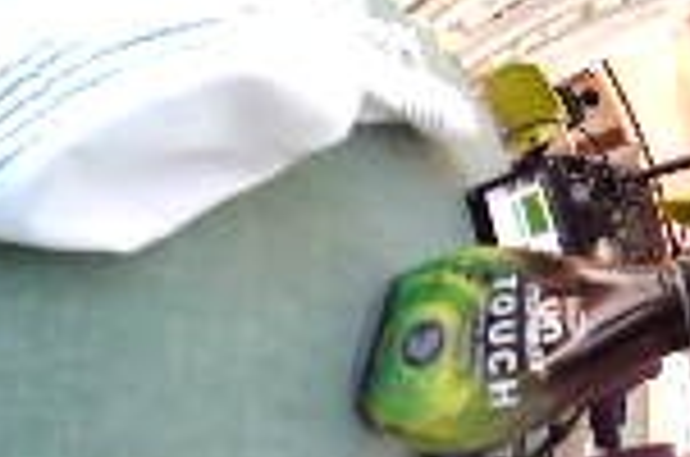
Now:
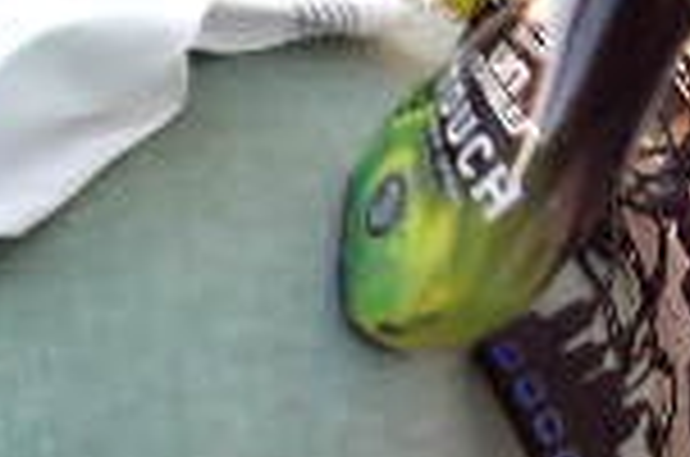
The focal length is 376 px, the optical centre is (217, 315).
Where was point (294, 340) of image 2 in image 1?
[321, 408]
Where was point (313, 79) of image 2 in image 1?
[384, 167]
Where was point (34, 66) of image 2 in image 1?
[214, 100]
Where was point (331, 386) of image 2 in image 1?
[334, 447]
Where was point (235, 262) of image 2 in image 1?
[296, 333]
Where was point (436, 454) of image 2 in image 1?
out of view
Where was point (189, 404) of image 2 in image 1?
[240, 444]
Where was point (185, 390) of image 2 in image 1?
[239, 433]
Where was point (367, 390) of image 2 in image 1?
[355, 455]
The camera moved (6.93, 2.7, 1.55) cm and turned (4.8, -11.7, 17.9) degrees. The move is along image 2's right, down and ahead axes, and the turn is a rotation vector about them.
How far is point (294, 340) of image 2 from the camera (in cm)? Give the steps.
Same point in image 1: (321, 408)
Lens distortion: small
With the camera's turn undone = (321, 408) rotated by (-4.8, 11.7, -17.9) degrees = (445, 398)
Shift in x = 445 - 294 = 151 px
Pixels from centre = 445 - 217 = 228 px
Depth = (focal length * move right - pixels from centre * move ahead) / shift = (376 * 6.93 - 228 * 1.55) / 151 = (2605.68 - 353.4) / 151 = 2252.28 / 151 = 14.9 cm
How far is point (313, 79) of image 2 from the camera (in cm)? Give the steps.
Same point in image 1: (384, 167)
Lens distortion: too large to triangulate
Depth by eye: about 21.0 cm
